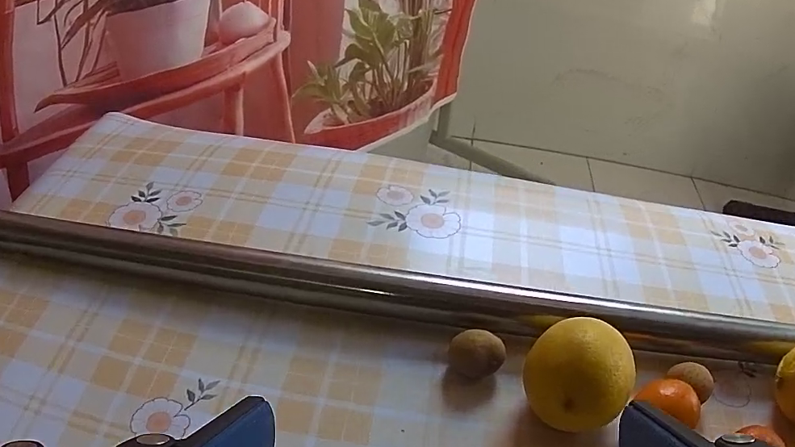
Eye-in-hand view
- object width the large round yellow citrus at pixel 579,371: 2.2 in
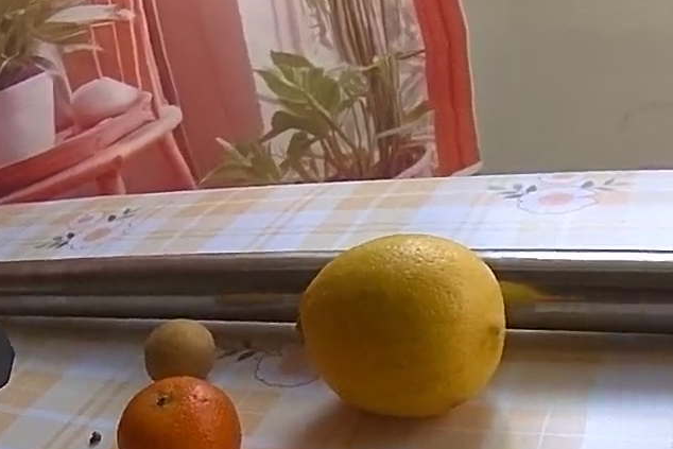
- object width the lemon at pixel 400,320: 2.5 in
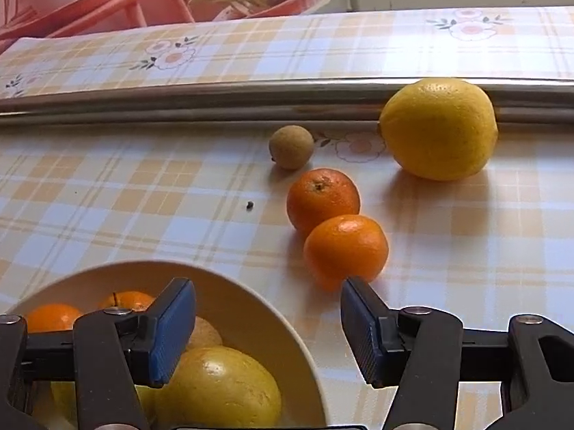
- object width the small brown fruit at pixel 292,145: 1.0 in
